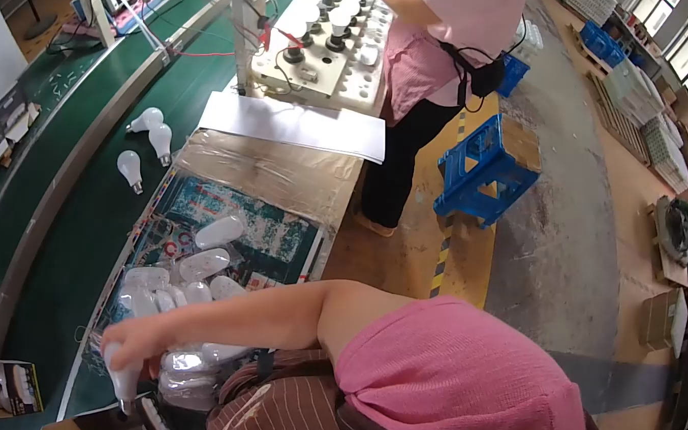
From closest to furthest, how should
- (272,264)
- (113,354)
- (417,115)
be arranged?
1. (113,354)
2. (272,264)
3. (417,115)

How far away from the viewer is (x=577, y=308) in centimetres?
165.6

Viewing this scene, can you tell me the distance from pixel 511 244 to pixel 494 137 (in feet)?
2.488

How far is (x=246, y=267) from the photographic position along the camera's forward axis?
61.8 centimetres

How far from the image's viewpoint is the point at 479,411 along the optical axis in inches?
4.95

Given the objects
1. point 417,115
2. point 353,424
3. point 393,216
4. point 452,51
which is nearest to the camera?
point 353,424

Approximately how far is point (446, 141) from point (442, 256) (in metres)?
0.729

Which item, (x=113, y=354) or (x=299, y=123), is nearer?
(x=113, y=354)

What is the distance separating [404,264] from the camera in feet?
5.006

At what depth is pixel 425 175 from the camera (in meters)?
1.716

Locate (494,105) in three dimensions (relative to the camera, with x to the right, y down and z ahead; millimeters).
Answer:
(1213, -835, 2175)

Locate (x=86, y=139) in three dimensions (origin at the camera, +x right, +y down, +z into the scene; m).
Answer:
(-0.611, -0.167, 0.544)

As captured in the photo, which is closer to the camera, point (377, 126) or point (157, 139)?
point (157, 139)

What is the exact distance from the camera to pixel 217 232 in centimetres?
62.3

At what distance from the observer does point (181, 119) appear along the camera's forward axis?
0.696 metres

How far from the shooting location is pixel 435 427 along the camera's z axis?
0.434ft

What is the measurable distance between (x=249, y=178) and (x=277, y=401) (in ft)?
1.776

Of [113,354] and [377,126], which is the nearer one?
[113,354]

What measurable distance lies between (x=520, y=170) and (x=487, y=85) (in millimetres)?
631

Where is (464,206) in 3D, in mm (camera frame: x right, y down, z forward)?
(638, -36, 1578)

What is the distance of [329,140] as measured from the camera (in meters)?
0.760

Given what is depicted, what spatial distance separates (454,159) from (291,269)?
4.061 feet

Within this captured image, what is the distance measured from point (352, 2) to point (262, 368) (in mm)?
933
